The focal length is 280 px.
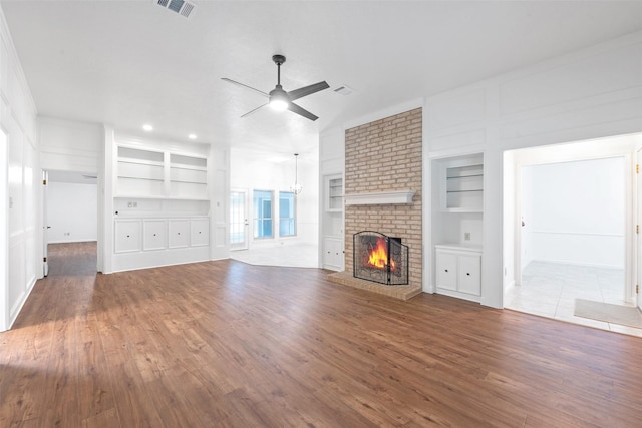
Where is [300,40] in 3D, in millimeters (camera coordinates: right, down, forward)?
(-220, -1860, 3037)

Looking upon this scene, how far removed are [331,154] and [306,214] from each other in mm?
5351

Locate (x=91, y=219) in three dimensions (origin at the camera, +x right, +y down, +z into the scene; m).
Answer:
(-10.06, 0.22, 12.44)

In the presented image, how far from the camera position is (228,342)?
9.46 feet

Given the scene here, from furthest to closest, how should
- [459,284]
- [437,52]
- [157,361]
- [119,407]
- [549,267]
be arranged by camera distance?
[549,267], [459,284], [437,52], [157,361], [119,407]

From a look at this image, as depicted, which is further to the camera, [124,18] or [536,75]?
[536,75]

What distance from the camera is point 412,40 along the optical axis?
10.0ft

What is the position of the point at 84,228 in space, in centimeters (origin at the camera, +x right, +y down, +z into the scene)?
(-1026, 61, 1230)

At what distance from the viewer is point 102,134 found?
6.14 m

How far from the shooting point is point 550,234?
7480 millimetres

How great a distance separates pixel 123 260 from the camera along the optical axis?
6328 mm

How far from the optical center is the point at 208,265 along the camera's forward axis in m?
7.03

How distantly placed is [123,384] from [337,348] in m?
1.77

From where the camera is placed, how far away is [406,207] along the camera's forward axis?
194 inches

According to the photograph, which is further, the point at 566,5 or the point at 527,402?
the point at 566,5

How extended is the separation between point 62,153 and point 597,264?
12190 millimetres

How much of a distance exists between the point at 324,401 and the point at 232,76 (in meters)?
3.88

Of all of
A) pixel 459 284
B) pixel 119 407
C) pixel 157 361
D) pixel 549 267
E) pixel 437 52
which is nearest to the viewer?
pixel 119 407

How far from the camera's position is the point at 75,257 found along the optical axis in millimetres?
8297

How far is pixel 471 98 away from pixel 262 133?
444cm

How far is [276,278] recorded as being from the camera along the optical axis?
561cm

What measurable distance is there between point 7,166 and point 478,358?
5287 mm
